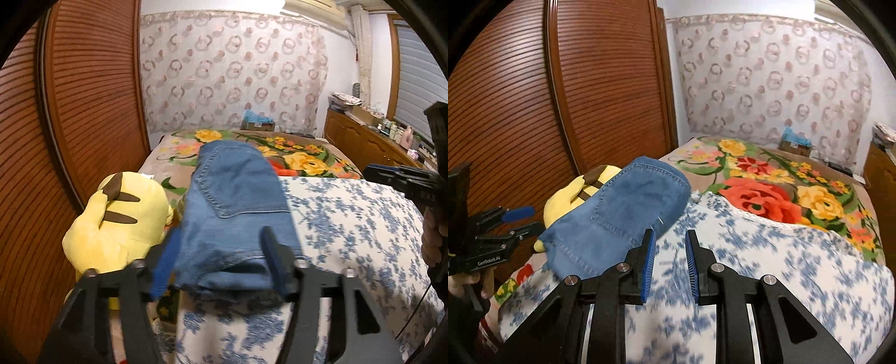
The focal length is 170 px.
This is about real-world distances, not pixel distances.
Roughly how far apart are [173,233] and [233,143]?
8.81 inches

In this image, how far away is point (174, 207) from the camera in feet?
1.823

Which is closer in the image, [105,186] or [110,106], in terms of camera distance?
[105,186]

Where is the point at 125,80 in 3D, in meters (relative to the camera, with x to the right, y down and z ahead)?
(-0.483, -0.553, 0.665)

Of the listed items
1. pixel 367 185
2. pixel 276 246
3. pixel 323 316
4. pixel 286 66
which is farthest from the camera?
pixel 286 66

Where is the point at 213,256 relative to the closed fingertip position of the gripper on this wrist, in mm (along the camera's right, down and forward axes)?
(-5, 27, 18)

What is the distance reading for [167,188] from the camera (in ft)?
2.091

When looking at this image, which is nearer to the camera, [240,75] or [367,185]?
[367,185]

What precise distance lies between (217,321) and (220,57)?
1.956 meters

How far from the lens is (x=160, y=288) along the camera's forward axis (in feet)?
0.234

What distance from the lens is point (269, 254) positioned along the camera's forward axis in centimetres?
8.9

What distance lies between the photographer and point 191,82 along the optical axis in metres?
1.570

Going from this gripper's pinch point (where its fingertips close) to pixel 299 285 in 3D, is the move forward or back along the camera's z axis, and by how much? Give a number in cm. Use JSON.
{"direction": "back", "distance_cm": 6.9}

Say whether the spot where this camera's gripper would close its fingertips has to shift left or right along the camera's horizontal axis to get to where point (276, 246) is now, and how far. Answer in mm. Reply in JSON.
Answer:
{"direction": "right", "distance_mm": 32}

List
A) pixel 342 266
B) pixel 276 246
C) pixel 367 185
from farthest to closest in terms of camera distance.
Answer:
pixel 367 185 → pixel 342 266 → pixel 276 246

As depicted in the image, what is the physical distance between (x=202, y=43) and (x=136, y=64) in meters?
1.015

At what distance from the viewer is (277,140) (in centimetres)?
119.8

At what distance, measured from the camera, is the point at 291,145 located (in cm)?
115.7

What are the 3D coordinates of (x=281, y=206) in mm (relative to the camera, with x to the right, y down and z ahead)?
(85, 26, 226)

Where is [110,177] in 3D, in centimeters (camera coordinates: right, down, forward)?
(-29.4, -3.0, 40.2)

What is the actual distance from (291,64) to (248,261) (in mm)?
2058

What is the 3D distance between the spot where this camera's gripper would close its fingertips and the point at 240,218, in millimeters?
81

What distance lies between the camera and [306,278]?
0.206 feet

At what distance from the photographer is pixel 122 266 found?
0.873 feet

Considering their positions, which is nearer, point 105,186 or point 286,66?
point 105,186

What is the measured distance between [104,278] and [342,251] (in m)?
0.284

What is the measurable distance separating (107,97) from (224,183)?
2.242 ft
